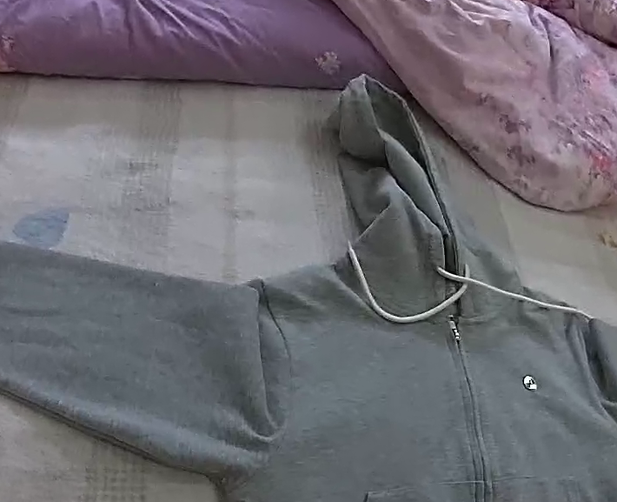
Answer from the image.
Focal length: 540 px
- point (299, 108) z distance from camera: 29 inches.
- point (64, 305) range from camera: 18 inches.
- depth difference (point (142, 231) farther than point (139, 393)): 4 inches.
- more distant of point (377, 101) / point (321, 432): Point (377, 101).
